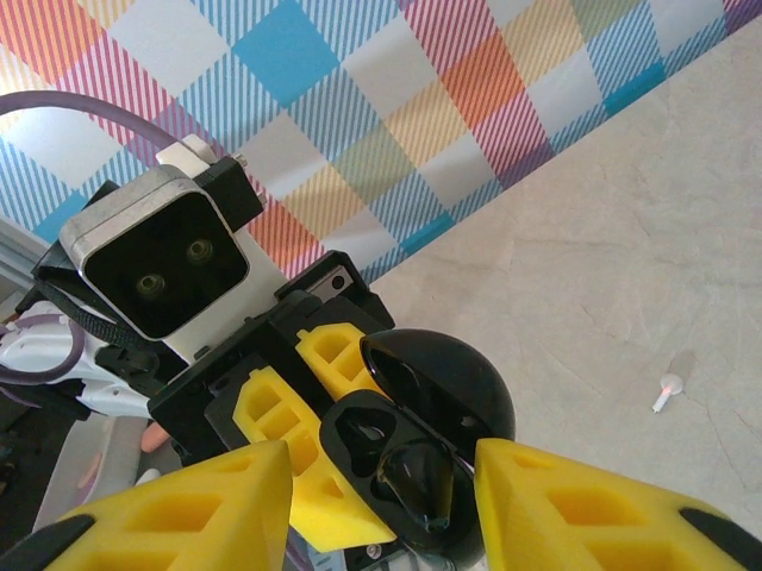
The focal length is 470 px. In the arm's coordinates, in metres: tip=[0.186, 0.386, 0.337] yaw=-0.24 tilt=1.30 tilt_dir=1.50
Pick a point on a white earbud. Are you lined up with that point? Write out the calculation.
White earbud: at (668, 390)
Going straight down, the gripper lands at: (400, 475)
Gap right in the picture ≈ 0.072 m
Gap up in the picture ≈ 0.159 m
Picture right, in the arm's axes = (cos(yaw), sin(yaw)) = (cos(-0.24), sin(-0.24)) = (0.971, -0.238)
Picture up, in the arm's axes = (-sin(yaw), cos(yaw)) = (0.238, 0.971)
Move = gap right · picture right + gap up · picture up = 0.072 · (0.971, -0.238) + 0.159 · (0.238, 0.971) = (0.108, 0.137) m
Goal = tip + move = (0.186, 0.386) + (0.108, 0.137) = (0.294, 0.523) m
Length of the move = √(0.108² + 0.137²) = 0.174 m
Lined up (within 0.02 m)? 0.174 ≥ 0.02, so no
